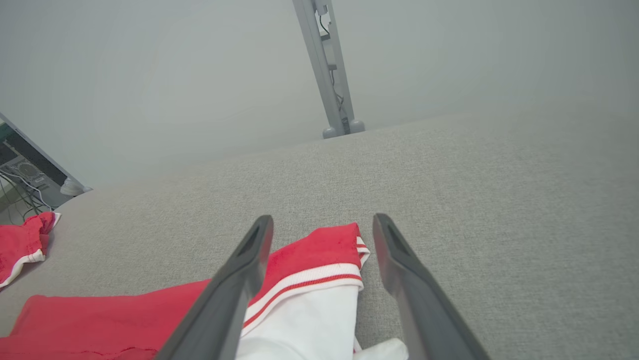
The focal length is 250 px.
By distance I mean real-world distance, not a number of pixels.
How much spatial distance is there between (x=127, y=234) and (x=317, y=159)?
0.930 feet

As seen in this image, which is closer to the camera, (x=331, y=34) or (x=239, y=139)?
(x=331, y=34)

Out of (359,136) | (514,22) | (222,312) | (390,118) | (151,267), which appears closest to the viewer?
(222,312)

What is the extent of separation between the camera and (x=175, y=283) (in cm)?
24.0

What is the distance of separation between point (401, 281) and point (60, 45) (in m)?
0.912

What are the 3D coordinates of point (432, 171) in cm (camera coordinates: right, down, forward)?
(12.1, -0.8, 26.7)

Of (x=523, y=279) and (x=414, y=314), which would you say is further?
(x=523, y=279)

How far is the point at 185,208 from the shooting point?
342 mm

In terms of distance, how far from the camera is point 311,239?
200 mm

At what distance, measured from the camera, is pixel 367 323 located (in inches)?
6.57

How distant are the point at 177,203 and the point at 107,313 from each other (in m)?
0.172

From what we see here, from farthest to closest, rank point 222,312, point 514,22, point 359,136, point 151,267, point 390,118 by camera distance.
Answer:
point 390,118
point 514,22
point 359,136
point 151,267
point 222,312

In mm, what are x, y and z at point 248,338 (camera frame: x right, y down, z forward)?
(-47, 104, 154)

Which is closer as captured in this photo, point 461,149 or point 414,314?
point 414,314

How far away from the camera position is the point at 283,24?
0.545 m

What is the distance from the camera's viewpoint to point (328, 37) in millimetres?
565

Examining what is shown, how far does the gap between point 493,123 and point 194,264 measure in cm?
39.0

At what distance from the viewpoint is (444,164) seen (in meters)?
0.272

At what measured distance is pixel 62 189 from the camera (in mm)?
1250

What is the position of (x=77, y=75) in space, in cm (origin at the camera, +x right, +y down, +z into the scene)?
(-63.0, -27.4, 64.1)

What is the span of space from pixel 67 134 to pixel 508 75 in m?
1.233

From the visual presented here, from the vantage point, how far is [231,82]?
627 mm

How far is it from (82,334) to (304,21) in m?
0.606
